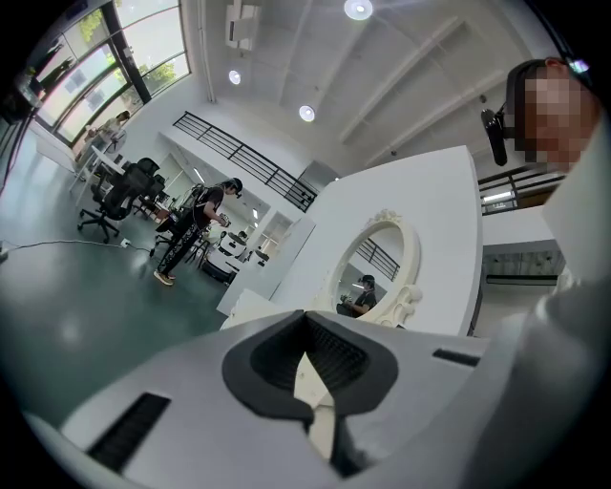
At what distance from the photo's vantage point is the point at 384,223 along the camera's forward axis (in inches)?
29.96

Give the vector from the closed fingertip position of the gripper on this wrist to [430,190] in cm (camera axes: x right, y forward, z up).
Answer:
(67.7, 50.8, 33.9)

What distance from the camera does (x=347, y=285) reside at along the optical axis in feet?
2.871

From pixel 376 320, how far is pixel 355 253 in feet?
1.700

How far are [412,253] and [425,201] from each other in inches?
14.59

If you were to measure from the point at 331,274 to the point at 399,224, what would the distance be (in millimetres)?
503

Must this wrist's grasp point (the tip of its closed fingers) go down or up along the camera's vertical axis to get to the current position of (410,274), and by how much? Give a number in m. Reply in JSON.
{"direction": "down", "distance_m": 0.064}

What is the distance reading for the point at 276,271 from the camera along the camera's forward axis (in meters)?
2.018

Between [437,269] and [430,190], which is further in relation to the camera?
[430,190]

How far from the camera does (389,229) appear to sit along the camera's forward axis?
2.453 feet

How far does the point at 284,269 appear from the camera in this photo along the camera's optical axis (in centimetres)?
204.8

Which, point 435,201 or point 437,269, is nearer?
point 437,269

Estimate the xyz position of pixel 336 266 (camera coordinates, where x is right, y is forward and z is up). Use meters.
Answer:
(0.206, 0.925, -0.161)

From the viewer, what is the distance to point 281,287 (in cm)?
188.0

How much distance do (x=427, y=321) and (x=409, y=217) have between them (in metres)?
0.544

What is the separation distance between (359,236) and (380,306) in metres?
0.519

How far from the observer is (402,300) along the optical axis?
0.425 meters

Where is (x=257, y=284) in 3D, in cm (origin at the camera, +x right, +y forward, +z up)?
(-67.5, 193.4, -59.0)

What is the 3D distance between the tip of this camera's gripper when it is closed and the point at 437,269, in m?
0.555

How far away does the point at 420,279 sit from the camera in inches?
17.65

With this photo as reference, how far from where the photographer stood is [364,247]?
910 millimetres

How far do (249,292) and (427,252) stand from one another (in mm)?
999

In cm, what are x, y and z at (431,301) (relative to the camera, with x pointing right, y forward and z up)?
(42.0, 36.6, -19.5)
